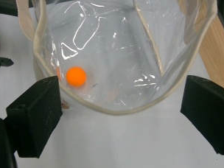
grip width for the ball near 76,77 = 4 cm
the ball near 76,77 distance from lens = 31 cm
